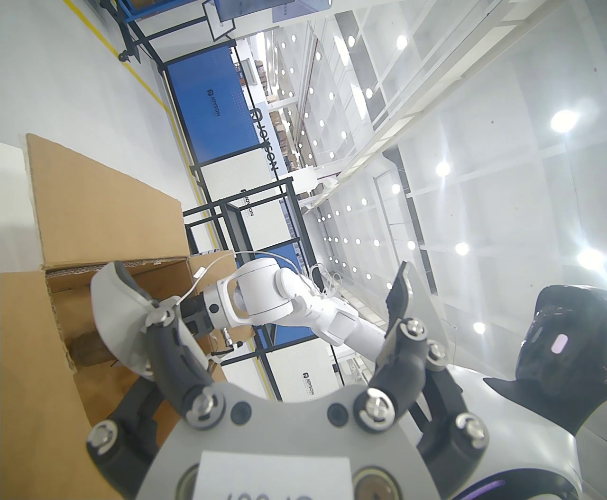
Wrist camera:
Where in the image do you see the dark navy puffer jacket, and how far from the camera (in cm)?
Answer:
No dark navy puffer jacket in view, so I can't say.
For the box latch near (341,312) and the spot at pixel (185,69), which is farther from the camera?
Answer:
This image doesn't seem to have a box latch in it.
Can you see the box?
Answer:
yes
